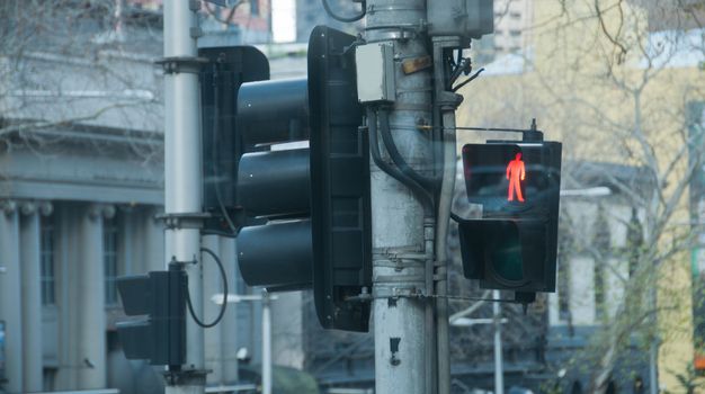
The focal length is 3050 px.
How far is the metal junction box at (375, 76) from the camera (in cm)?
1277.3
